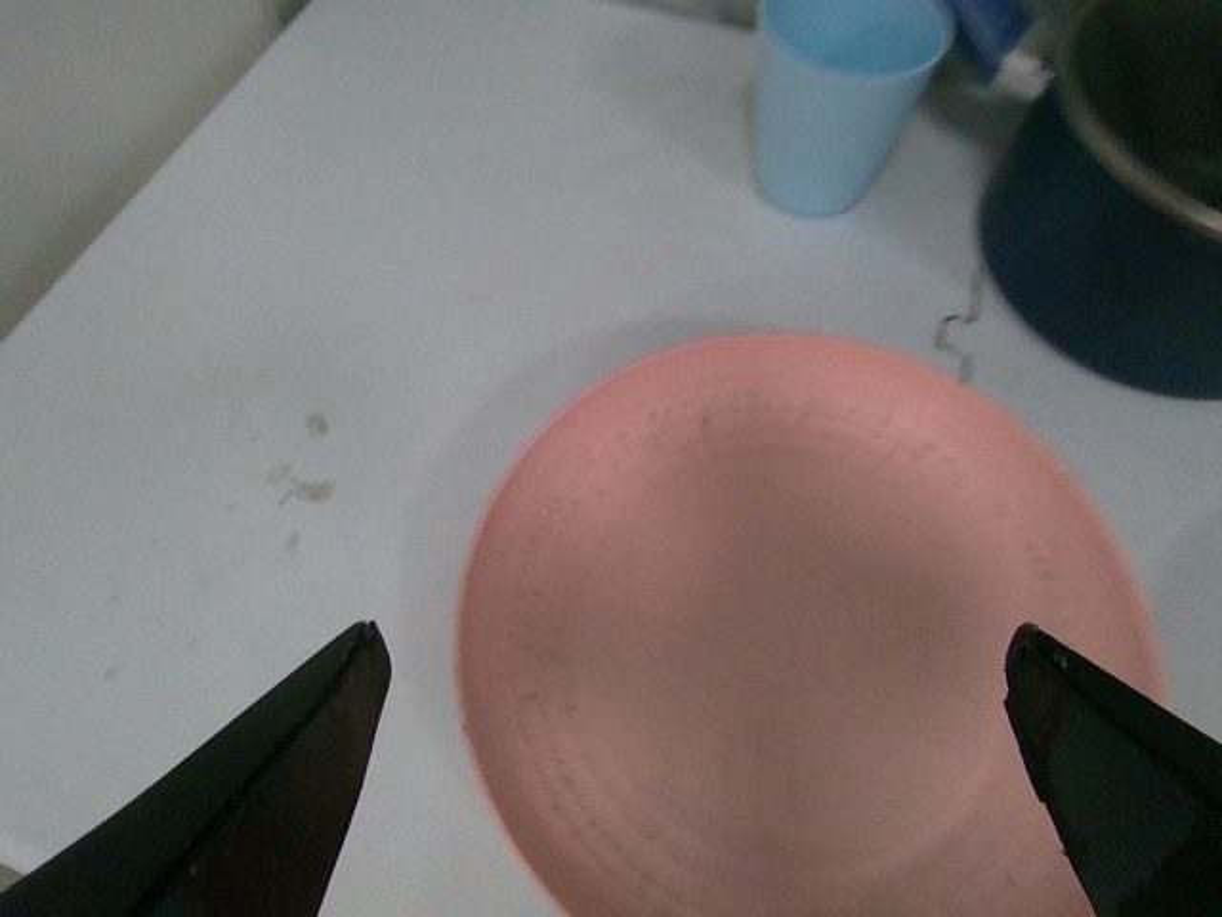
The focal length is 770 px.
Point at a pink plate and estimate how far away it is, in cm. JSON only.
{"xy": [757, 572], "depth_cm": 28.1}
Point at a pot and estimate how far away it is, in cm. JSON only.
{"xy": [1117, 186], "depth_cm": 26.6}
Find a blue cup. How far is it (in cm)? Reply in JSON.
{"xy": [860, 90], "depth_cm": 29.6}
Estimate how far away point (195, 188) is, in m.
0.378
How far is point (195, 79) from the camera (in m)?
0.401
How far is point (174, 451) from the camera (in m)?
0.311
